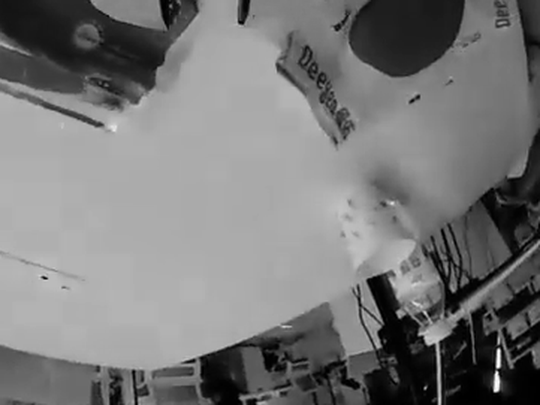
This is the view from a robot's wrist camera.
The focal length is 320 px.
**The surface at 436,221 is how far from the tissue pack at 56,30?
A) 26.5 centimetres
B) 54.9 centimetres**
B

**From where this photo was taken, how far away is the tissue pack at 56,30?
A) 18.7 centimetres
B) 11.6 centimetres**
B

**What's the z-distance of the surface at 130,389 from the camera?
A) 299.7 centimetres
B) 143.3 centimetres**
A

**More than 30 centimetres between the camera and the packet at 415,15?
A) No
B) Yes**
A

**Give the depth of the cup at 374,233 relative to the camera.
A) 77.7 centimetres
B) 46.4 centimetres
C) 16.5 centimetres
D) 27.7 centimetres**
D

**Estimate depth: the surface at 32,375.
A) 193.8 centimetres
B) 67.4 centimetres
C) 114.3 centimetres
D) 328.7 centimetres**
B

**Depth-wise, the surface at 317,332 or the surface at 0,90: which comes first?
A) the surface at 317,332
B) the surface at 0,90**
B

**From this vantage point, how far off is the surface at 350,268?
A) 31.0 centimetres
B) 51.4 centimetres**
B

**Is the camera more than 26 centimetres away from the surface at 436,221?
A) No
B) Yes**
B

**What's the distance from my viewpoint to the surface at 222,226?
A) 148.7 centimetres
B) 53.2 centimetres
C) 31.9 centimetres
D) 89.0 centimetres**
C

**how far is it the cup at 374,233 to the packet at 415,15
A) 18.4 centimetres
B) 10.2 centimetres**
A

